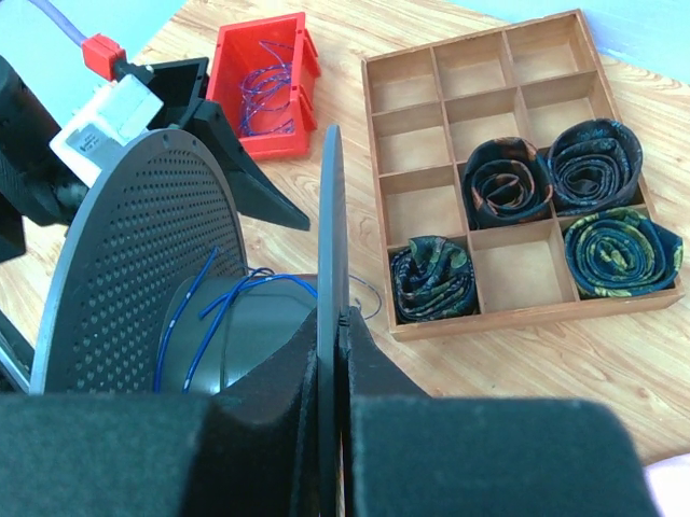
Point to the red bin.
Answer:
(224,86)

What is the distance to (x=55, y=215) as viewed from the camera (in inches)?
12.76

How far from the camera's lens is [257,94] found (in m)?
0.646

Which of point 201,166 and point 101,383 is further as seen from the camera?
point 201,166

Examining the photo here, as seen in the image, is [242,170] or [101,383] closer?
[101,383]

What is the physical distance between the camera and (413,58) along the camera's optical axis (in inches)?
22.46

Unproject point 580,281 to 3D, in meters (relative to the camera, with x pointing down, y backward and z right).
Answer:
(0.021, -0.405, 0.210)

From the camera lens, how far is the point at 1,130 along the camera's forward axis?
0.891 ft

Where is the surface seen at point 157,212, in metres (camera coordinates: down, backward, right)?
(-0.015, -0.158, -0.063)

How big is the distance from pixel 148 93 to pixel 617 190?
0.413 meters

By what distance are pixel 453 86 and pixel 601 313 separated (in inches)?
12.77

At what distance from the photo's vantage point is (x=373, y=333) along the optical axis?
1.631 feet

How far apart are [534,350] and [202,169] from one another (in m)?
0.379

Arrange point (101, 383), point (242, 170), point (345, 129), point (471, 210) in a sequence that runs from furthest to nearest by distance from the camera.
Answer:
point (345, 129) > point (471, 210) > point (242, 170) > point (101, 383)

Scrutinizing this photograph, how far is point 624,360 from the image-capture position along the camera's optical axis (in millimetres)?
427

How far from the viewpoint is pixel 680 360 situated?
1.361ft

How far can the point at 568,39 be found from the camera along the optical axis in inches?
21.62

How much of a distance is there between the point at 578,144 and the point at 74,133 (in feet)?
1.428
